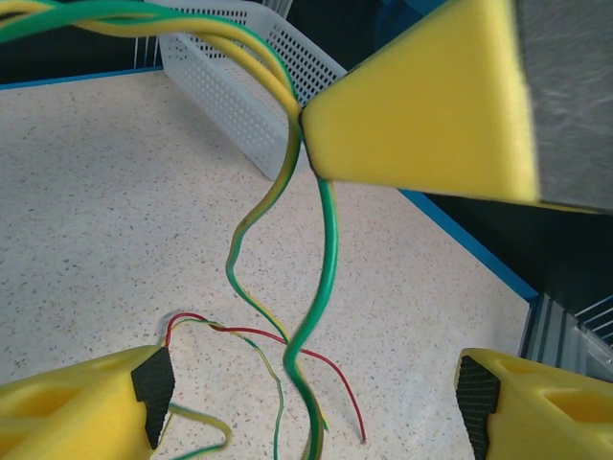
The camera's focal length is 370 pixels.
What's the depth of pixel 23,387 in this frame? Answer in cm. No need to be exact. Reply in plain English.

The z-distance from the camera to pixel 23,387 is 7 cm.

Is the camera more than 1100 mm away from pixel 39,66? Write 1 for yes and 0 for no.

0

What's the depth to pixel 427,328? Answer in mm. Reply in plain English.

The depth of pixel 427,328 is 485 mm.

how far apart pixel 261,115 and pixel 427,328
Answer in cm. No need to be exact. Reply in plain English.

Pixel 261,115 and pixel 427,328 are 34 cm apart.

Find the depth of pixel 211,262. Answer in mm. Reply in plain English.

Seen from the camera, pixel 211,262 lies at a depth of 415 mm.

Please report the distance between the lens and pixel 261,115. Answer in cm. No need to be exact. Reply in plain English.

Pixel 261,115 lies at roughly 46 cm from the camera.

